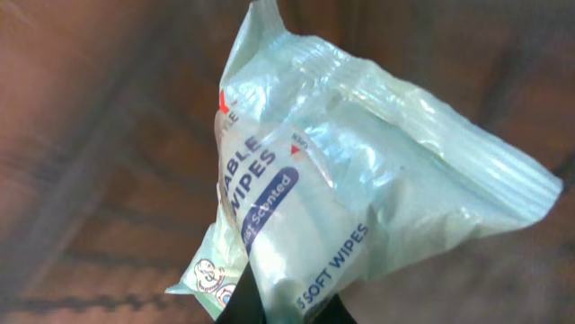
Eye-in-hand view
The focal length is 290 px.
### Checking: how far is the surface at [461, 254] from my camera right now (mm)? Use a full sentence.
The distance from the camera to the surface at [461, 254] is 223 mm.

### I'm wondering how far the surface at [468, 93] is from the surface at [473, 36]. Measure in mm. Use a full sentence.
The distance of the surface at [473, 36] from the surface at [468, 93] is about 37 mm.

### What is the depth value of the surface at [268, 310] (mm)? Use a full sentence.
The surface at [268, 310] sits 67 mm from the camera.

### Which one is deeper in the image, the surface at [149, 252] or the surface at [468, 93]? Use a full sentence.
Measured from the camera, the farther of the surface at [468, 93] and the surface at [149, 252] is the surface at [149, 252].

### I'm checking: the surface at [518, 283] further than 300 mm from the camera?
nope

### which of the surface at [95, 284] and the surface at [473, 36] does the camera see from farther away
Use a full sentence.
As for the surface at [95, 284] and the surface at [473, 36], the farther away is the surface at [95, 284].

### Measure how far the surface at [461, 254] and the surface at [268, 310] are from each other. Measure in mm. Use a full sentence.
The real-world distance between the surface at [461, 254] and the surface at [268, 310] is approximately 211 mm.

